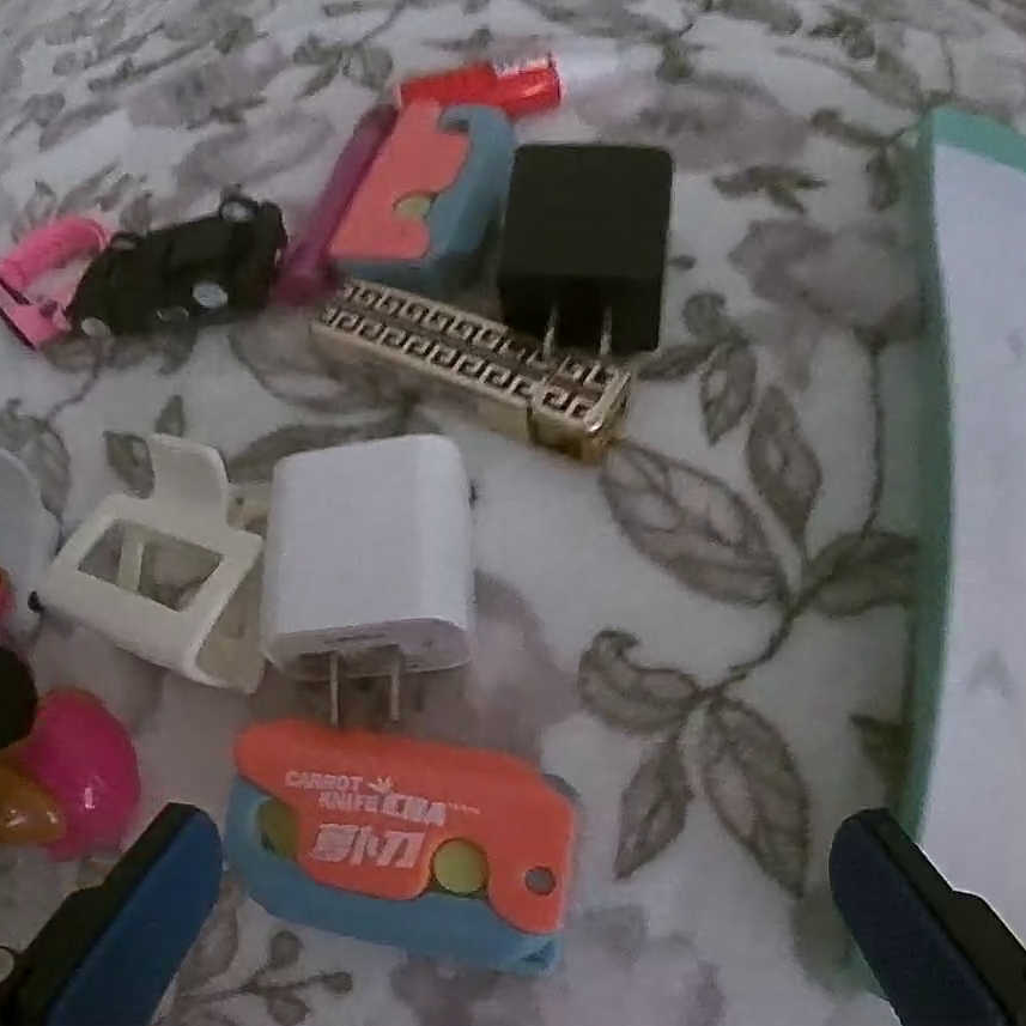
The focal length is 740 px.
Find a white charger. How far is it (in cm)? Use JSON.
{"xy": [376, 572], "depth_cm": 13.9}
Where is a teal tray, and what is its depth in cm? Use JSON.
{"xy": [938, 471], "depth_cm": 13.9}
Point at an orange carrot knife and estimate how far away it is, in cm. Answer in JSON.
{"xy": [406, 854], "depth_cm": 13.0}
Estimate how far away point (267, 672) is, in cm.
16.6
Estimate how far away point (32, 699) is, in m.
0.125
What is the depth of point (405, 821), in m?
0.131
